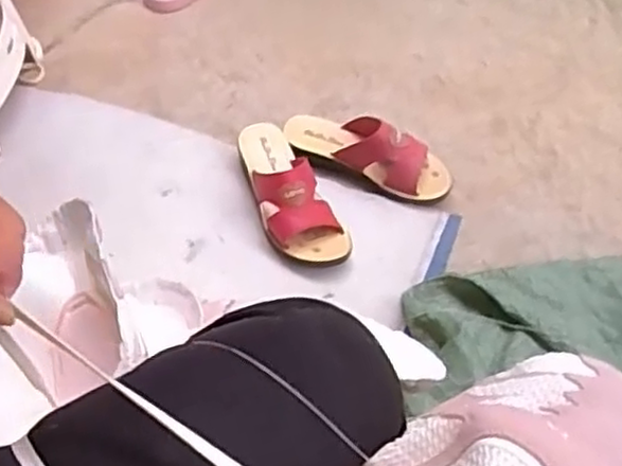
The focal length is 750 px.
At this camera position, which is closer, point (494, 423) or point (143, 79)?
point (494, 423)

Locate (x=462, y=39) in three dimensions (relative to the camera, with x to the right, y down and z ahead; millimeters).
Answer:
(242, -309, 1214)

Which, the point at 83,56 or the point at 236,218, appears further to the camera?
the point at 83,56

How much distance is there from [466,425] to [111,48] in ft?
3.16

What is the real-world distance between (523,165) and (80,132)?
615 mm

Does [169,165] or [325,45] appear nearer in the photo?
[169,165]

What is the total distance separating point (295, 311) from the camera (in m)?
0.38

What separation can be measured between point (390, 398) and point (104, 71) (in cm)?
89.2

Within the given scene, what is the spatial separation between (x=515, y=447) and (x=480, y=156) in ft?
2.55

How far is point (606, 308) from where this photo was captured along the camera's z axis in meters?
0.88

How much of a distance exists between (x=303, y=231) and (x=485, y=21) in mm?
570

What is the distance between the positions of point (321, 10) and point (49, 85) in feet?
1.52

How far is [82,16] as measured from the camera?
1191 millimetres

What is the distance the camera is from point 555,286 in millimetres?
906

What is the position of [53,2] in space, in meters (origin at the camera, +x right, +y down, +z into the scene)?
(-0.419, -0.375, 1.204)

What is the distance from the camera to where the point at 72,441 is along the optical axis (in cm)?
33.7

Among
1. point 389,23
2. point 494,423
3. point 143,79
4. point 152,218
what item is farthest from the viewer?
point 389,23

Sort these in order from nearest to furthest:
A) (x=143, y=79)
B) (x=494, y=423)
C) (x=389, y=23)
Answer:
(x=494, y=423) < (x=143, y=79) < (x=389, y=23)

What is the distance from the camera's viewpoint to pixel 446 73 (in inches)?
45.34

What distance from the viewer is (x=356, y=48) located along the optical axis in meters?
1.18

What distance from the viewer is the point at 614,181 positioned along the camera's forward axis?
3.382ft

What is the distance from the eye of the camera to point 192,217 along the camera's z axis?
3.142 feet

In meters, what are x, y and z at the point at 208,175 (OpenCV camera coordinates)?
(-0.136, -0.076, 0.988)
